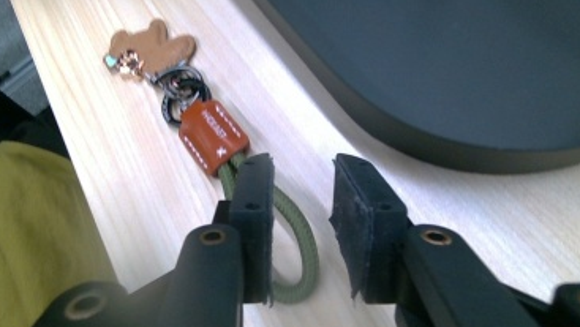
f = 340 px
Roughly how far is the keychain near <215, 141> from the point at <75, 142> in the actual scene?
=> 90mm
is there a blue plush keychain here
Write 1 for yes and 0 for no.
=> 0
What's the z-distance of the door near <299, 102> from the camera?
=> not visible
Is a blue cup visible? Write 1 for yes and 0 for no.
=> 0
